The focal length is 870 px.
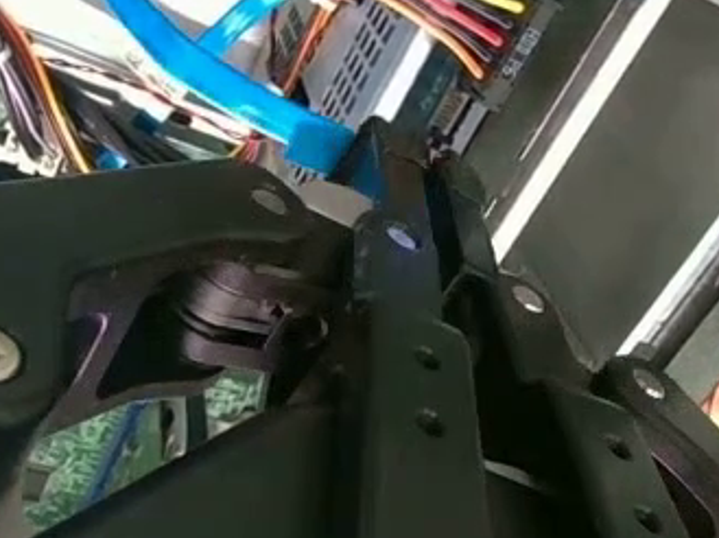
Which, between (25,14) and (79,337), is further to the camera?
(25,14)

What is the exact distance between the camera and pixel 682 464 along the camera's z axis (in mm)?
109

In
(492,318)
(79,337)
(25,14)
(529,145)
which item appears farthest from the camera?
(25,14)

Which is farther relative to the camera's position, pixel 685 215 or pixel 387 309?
pixel 685 215

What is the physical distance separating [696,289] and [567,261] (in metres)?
0.070

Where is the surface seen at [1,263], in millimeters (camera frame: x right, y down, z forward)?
(-33, -1, 79)

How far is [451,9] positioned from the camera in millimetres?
170

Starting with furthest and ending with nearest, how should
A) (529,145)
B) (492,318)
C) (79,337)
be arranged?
(529,145)
(492,318)
(79,337)

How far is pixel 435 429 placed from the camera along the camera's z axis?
83 mm

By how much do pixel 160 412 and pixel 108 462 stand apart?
0.060 meters

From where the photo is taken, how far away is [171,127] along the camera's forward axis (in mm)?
276

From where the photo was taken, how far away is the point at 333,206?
12.7 cm

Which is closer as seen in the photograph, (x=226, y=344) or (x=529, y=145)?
(x=226, y=344)

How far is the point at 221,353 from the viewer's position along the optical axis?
0.109m

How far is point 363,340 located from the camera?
91 mm

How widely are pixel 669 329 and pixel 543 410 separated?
122 millimetres

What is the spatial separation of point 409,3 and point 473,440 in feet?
0.363

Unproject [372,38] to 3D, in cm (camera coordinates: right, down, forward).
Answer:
(0.3, -5.7, 21.3)

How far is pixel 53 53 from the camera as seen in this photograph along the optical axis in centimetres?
30.8

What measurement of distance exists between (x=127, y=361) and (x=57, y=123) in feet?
0.561

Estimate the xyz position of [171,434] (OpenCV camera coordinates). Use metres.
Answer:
(-0.073, 0.064, 0.338)

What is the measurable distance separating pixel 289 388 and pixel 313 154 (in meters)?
0.057

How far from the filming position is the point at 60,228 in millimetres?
87
